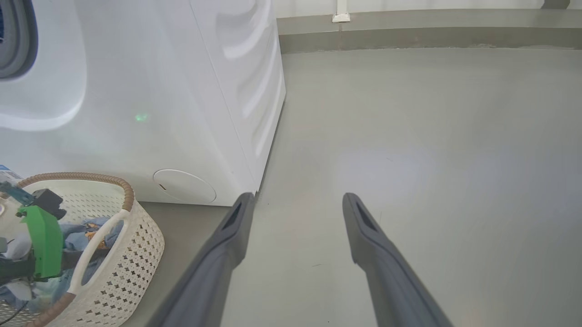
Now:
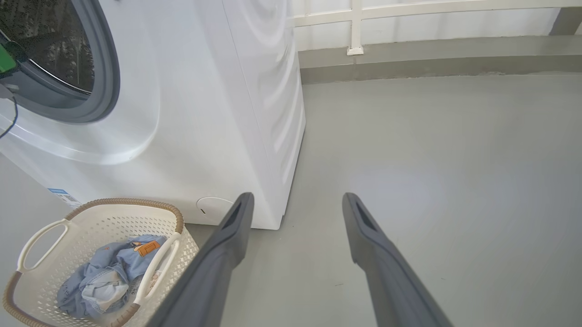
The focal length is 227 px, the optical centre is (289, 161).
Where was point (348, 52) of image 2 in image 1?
[333, 18]
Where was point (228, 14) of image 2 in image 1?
out of view
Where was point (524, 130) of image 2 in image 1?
[514, 103]
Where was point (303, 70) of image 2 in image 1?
[283, 37]
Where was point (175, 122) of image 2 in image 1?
[106, 70]
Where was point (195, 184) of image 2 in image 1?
[147, 154]
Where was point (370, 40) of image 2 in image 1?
[357, 9]
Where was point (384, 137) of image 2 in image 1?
[369, 109]
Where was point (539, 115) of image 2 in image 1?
[529, 88]
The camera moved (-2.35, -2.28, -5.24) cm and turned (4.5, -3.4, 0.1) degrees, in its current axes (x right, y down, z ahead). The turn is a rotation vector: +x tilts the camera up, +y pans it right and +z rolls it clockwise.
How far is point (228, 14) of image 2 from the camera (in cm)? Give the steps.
Same point in image 1: out of view, so can't triangulate
Depth ≈ 24.2 cm
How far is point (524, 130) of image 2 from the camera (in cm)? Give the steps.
Same point in image 1: (514, 103)
Lens distortion: too large to triangulate
Depth ≈ 58.6 cm
